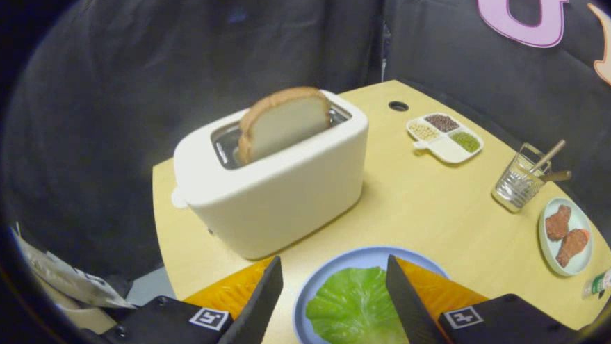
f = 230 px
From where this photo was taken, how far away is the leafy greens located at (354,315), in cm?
approximately 20.4 centimetres
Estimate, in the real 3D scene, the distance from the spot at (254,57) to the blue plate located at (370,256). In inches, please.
approximately 24.5 inches
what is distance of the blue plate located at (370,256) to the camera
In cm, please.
approximately 26.2 centimetres
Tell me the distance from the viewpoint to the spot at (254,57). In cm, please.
approximately 56.1 centimetres
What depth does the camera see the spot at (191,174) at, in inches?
approximately 7.8 inches
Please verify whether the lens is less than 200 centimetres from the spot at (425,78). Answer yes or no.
yes
